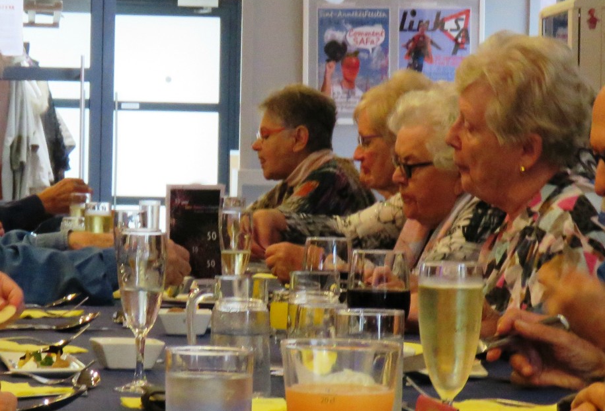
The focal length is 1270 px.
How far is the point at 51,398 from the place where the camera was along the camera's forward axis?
1.61m

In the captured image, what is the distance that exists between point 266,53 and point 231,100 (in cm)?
551

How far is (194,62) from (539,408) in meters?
8.92

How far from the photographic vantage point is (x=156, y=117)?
10.3m

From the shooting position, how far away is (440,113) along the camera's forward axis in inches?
148

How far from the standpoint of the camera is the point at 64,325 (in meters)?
2.58

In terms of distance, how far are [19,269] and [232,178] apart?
19.6 ft

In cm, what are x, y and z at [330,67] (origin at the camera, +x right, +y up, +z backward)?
(11, 54, -500)

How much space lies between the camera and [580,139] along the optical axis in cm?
303

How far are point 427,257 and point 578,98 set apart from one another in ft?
1.98

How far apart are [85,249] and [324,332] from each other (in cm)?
209

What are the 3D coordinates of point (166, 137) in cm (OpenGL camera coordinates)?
(-110, 55, -1025)

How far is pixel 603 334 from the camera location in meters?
2.10

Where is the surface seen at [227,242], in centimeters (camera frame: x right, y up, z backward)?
(-20, -10, -339)

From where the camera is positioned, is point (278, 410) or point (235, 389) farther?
point (278, 410)

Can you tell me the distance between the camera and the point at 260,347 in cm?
165

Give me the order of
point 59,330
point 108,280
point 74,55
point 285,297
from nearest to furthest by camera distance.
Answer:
point 285,297 < point 59,330 < point 108,280 < point 74,55

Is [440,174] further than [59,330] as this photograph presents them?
Yes

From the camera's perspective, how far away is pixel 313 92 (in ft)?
16.5

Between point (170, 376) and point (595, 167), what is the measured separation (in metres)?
2.14

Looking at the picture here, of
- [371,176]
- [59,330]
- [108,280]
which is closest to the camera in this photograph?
[59,330]

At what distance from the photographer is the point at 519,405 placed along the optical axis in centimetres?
166

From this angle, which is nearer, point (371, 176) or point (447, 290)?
point (447, 290)
